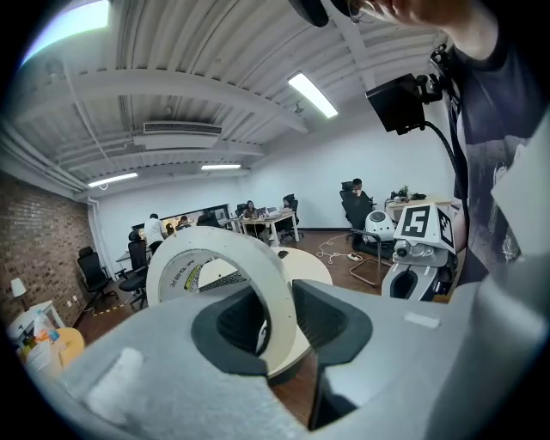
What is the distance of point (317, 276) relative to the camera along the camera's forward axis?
568mm

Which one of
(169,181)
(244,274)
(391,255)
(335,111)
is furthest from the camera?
(169,181)

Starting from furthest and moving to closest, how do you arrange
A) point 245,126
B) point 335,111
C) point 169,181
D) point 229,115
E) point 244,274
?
1. point 169,181
2. point 245,126
3. point 229,115
4. point 335,111
5. point 244,274

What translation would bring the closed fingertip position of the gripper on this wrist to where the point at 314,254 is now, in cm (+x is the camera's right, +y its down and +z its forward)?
(68.3, 62.6, 211.8)

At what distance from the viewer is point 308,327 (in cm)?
7.7

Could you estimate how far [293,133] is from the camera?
302.0 centimetres

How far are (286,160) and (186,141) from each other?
2.459 m

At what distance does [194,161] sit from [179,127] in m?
2.125

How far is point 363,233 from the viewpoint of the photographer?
1169 millimetres

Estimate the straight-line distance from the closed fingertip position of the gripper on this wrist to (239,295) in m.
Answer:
0.050

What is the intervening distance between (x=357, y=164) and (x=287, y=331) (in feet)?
9.954

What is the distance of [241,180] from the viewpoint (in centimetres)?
492.8

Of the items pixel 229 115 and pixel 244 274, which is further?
pixel 229 115

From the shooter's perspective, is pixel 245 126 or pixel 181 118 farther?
pixel 245 126

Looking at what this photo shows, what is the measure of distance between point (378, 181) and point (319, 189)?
133.3 centimetres

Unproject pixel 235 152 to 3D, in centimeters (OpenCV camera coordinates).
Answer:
(-109.0, -173.8, 318.6)

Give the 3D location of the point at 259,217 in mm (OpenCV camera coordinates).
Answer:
(-397, 17, 2922)

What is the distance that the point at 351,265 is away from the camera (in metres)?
1.645

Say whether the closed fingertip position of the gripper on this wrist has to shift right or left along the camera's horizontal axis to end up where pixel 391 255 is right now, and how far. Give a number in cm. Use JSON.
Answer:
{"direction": "right", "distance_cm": 107.3}

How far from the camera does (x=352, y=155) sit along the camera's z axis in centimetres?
233.0

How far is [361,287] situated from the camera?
3.912 ft

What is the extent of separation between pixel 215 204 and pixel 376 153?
479.2cm

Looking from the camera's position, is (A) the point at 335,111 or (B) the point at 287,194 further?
(B) the point at 287,194

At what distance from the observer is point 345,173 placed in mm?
2529

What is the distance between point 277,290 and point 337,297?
3.7 cm

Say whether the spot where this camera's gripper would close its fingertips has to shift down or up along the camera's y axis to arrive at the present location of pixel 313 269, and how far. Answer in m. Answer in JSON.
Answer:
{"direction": "down", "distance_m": 0.219}

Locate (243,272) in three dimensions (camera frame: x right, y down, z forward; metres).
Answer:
(-0.020, 0.035, 0.076)
